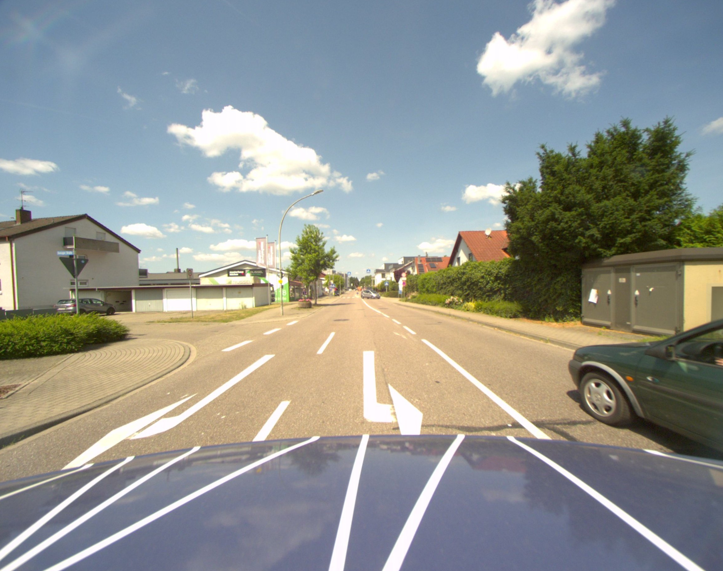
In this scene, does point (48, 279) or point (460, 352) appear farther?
point (48, 279)

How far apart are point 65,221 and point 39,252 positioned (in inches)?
156

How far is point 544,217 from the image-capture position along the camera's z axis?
29.8 ft

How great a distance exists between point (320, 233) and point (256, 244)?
6.56 meters

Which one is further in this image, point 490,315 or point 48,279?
point 48,279

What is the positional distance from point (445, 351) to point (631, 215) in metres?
6.63

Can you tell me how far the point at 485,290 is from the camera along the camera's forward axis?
16.0m

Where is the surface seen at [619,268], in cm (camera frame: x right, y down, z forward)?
(742, -48, 798)

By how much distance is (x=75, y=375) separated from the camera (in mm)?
6172

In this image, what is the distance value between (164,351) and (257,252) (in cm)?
2141

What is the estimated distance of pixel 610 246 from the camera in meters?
8.42

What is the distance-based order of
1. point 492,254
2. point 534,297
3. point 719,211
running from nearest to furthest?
point 719,211
point 534,297
point 492,254

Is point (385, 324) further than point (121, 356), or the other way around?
point (385, 324)

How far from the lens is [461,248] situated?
3375 cm

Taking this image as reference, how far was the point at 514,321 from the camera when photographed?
40.3 ft

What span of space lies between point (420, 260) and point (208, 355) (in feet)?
184

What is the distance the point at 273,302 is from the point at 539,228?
29786 mm

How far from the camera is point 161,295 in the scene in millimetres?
26802

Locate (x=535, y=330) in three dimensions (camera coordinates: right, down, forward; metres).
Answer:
(6.24, 1.62, 9.93)

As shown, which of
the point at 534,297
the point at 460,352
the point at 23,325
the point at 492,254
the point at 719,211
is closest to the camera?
the point at 460,352

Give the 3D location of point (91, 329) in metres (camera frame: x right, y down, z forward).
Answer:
(-8.78, 1.43, 9.30)

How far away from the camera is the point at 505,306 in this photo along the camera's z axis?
13727 millimetres

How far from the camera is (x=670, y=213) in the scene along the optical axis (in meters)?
8.26
